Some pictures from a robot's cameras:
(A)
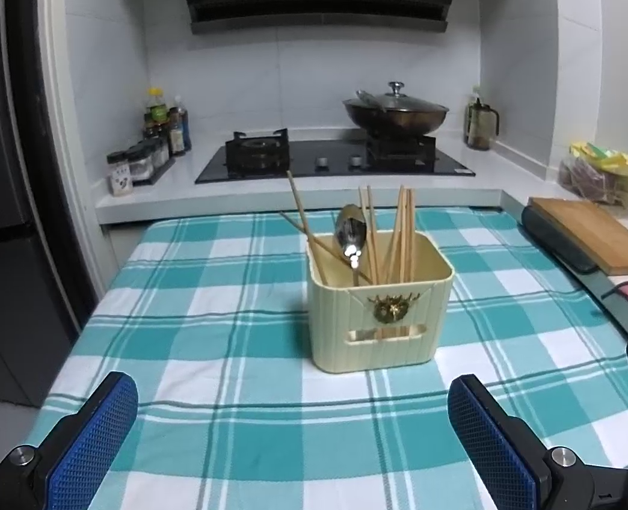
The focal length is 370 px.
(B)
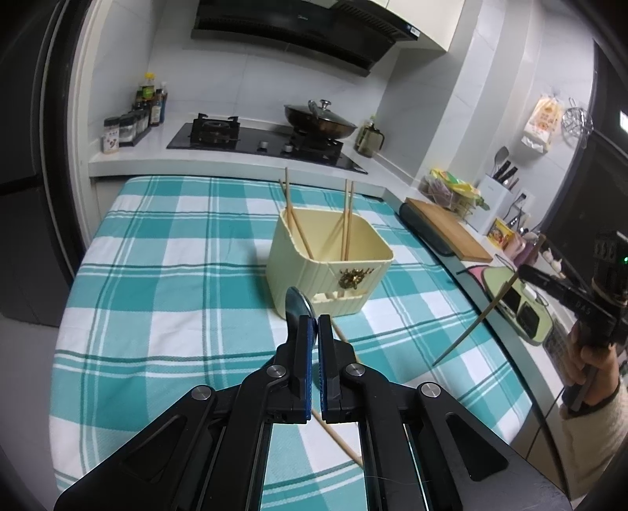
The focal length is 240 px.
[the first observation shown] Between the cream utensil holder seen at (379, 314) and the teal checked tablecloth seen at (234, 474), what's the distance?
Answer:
~222 mm.
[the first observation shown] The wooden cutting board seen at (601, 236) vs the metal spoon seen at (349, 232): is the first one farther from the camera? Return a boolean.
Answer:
True
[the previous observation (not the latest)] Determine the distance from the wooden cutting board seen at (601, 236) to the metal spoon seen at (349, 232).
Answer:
~536 mm.
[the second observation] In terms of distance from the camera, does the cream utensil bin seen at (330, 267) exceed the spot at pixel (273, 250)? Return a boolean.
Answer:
False
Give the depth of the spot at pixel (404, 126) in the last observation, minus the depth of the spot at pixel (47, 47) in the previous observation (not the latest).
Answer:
471 mm.
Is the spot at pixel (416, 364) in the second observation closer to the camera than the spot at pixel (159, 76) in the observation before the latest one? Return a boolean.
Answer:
True
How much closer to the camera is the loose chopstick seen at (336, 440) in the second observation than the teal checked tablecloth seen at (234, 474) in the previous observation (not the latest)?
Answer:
72 mm.
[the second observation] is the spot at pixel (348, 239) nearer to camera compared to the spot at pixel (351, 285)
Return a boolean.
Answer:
False
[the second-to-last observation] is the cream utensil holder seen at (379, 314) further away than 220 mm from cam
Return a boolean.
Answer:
True
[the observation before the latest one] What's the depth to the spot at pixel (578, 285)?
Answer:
~568 mm.
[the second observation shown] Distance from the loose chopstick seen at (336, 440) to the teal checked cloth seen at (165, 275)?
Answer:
~345 mm.
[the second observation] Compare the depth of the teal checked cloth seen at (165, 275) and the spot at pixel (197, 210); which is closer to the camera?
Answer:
The teal checked cloth seen at (165, 275).
